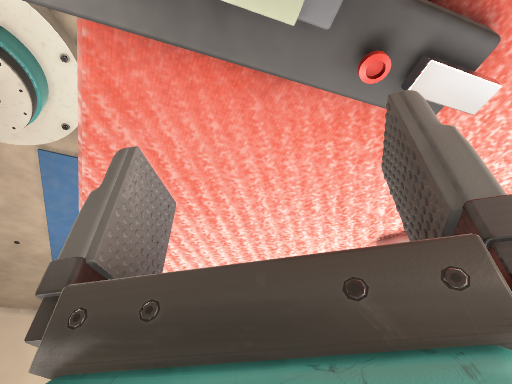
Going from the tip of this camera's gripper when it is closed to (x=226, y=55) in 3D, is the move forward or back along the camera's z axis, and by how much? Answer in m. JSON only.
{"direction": "forward", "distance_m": 0.030}

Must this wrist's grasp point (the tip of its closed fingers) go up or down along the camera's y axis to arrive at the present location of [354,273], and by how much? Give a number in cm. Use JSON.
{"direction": "down", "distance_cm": 3.1}

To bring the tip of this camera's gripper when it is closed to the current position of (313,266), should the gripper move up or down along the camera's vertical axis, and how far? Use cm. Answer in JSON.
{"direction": "down", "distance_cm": 3.0}

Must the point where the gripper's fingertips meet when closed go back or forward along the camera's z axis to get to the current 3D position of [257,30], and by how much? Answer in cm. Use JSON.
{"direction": "forward", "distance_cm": 2.2}

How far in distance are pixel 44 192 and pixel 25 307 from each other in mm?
1329

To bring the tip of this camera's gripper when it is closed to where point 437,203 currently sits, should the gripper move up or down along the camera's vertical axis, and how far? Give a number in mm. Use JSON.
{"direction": "down", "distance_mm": 17}

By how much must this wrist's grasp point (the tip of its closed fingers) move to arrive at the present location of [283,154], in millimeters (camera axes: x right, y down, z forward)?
(17, -14, 107)

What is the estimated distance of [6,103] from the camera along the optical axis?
2.797 feet

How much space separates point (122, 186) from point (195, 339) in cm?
6.8

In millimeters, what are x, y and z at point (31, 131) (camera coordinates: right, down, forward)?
(-741, -200, 1034)

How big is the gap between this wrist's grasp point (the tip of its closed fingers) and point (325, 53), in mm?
74

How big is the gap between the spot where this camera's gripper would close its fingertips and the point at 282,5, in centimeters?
6.7

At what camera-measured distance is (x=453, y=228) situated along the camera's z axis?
0.08m

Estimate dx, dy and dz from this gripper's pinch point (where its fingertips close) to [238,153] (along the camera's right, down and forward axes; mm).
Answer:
(-17, -14, 103)

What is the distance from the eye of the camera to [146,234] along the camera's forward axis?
0.12 meters

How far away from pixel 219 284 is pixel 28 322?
2674 mm

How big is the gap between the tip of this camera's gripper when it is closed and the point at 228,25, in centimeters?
7.0

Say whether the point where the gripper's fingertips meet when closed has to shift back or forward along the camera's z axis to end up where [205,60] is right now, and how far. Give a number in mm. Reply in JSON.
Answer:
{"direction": "forward", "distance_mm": 50}

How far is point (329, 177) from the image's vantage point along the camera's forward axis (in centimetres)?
25.9

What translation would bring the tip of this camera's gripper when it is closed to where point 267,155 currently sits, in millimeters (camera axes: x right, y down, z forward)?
(5, -13, 106)
